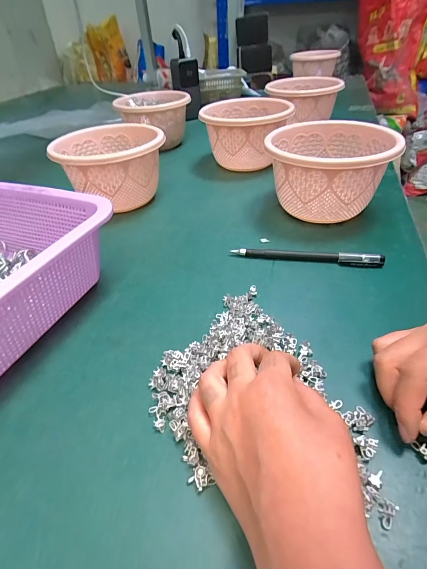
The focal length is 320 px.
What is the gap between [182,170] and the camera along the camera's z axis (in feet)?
1.81

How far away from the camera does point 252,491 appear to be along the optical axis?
0.461ft

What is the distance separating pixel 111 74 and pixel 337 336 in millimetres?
2358

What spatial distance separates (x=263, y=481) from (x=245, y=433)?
0.02 metres

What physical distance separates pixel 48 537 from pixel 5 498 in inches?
1.46

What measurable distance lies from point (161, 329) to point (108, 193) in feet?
0.73

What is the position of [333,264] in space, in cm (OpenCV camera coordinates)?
(12.3, -2.1, 32.7)

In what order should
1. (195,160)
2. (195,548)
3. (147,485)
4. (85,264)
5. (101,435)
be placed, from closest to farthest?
(195,548)
(147,485)
(101,435)
(85,264)
(195,160)

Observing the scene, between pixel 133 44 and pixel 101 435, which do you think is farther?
pixel 133 44

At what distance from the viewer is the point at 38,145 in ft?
2.37

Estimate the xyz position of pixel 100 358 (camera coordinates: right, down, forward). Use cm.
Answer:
(-9.1, 6.0, 25.6)

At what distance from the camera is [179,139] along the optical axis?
0.64 meters

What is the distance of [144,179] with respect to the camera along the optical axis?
0.41m

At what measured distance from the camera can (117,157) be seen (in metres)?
0.37

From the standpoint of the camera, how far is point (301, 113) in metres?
0.60

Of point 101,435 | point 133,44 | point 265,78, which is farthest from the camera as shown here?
point 133,44

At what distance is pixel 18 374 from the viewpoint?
0.820 ft

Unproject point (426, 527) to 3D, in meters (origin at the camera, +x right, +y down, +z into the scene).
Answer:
(0.109, 0.125, 0.163)

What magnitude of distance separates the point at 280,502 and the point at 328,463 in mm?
26

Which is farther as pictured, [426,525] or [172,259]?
[172,259]

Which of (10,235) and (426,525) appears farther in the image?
(10,235)

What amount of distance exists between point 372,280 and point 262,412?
21.1cm

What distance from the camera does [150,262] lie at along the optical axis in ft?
1.16
